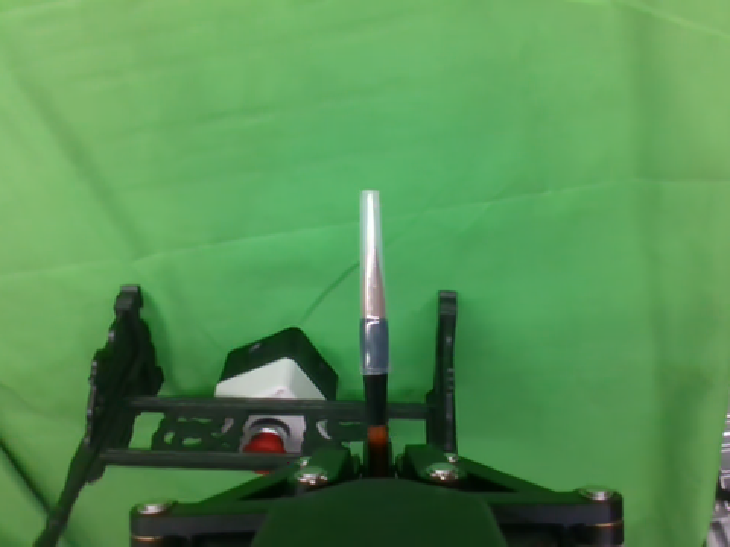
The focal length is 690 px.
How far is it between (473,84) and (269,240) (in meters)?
0.184

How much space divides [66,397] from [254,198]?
277mm

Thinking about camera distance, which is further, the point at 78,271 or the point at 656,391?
the point at 656,391

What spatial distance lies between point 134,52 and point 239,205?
11.9 centimetres

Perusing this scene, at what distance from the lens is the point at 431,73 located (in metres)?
0.420

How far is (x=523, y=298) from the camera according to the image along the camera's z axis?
52.5cm

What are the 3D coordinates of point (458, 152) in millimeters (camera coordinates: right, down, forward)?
(62, -80, 452)

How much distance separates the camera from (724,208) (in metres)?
0.455

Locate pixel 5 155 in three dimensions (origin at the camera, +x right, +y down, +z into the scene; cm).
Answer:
(-24.0, -7.9, 47.0)

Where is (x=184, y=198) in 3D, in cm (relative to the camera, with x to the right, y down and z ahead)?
(-12.5, -5.2, 48.4)

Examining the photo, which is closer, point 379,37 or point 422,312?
point 379,37

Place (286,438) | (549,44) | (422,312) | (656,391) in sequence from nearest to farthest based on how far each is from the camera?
(549,44), (286,438), (422,312), (656,391)

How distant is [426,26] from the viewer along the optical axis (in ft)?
1.321

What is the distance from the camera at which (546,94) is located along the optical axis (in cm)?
42.4

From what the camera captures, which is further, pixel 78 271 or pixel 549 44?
pixel 78 271

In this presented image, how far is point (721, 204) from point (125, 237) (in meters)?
0.417

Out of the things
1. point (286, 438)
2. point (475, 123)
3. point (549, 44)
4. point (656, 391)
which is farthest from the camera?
point (656, 391)

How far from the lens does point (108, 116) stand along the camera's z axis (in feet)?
1.470

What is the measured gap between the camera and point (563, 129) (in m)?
0.438

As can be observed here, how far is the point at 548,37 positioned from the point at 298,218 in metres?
0.204

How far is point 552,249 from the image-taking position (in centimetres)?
49.5

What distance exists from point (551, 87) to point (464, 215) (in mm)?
105

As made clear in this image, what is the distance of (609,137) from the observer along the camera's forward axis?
43.8 centimetres
